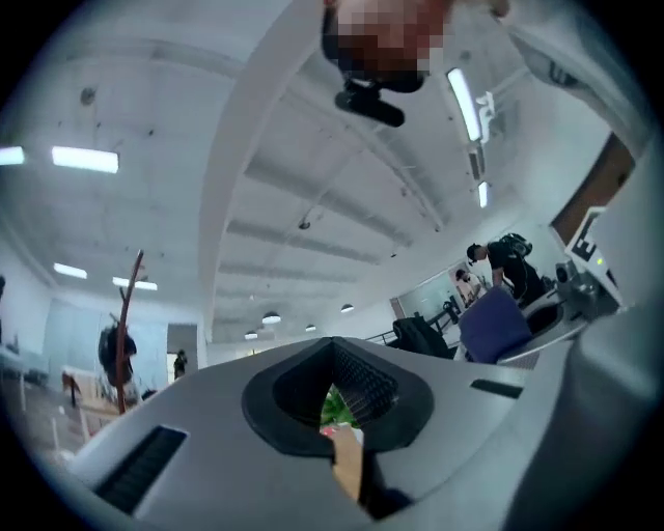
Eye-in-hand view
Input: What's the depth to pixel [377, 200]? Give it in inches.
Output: 129.3
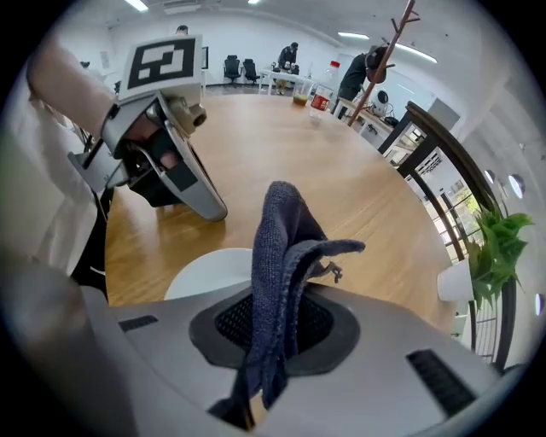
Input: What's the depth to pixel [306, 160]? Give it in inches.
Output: 10.1
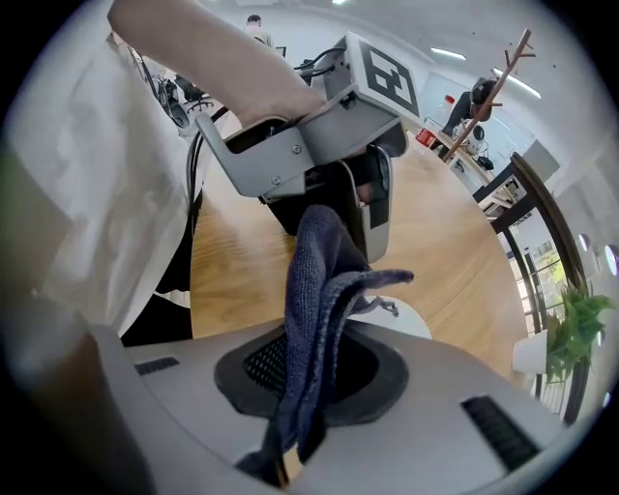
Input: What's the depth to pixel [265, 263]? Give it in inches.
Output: 6.0
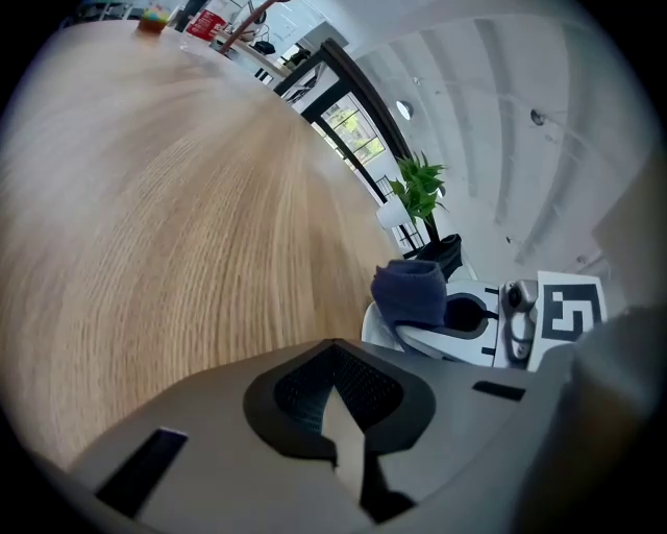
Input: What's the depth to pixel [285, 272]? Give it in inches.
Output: 4.4
